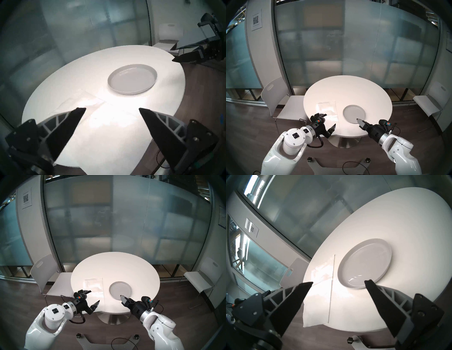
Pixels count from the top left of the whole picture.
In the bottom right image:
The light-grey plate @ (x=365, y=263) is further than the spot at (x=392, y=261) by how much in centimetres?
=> It's 6.3cm farther away.
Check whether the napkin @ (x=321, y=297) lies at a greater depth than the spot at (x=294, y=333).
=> nope
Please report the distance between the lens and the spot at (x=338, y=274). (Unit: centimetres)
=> Estimated at 30.0cm.
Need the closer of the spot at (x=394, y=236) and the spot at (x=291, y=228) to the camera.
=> the spot at (x=394, y=236)
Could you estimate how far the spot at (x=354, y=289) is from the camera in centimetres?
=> 23.3cm from the camera.
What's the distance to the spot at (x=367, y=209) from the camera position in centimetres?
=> Maybe 57.7cm.
